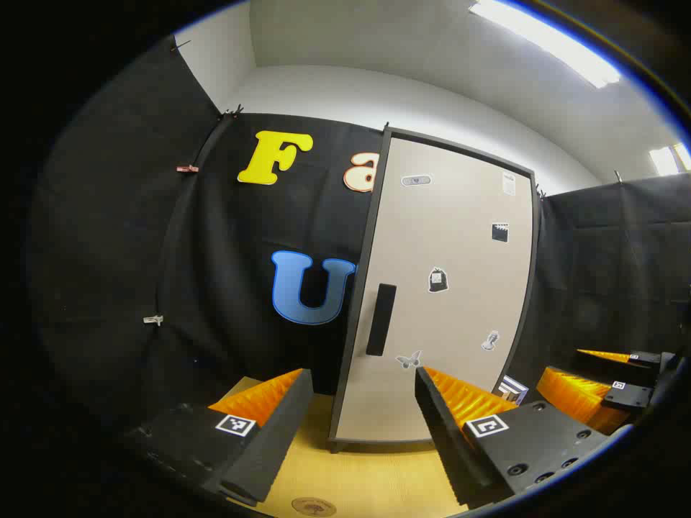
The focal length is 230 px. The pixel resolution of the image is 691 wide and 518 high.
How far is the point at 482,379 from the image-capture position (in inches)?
15.00

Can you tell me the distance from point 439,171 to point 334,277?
1.942 feet

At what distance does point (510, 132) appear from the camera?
1.064 metres

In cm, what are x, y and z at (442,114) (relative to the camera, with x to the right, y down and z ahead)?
(55.7, -99.7, 103.5)

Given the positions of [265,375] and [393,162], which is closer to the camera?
[393,162]

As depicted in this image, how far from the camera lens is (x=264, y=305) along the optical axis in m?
0.863

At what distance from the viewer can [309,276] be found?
875 millimetres

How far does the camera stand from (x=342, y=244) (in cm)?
88.8

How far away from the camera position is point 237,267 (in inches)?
33.44

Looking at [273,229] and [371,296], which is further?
[273,229]

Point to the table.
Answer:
(366, 479)

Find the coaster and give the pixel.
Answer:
(314, 506)

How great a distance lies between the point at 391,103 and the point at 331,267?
3.556 feet

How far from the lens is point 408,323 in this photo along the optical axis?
0.398 m

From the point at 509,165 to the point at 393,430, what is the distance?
0.777 m

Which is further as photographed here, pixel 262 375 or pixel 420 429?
pixel 262 375

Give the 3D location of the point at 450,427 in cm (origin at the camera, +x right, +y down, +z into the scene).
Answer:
(4.2, 8.0, 6.4)

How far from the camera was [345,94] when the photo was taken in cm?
97.2

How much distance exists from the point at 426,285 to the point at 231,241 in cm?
76.8
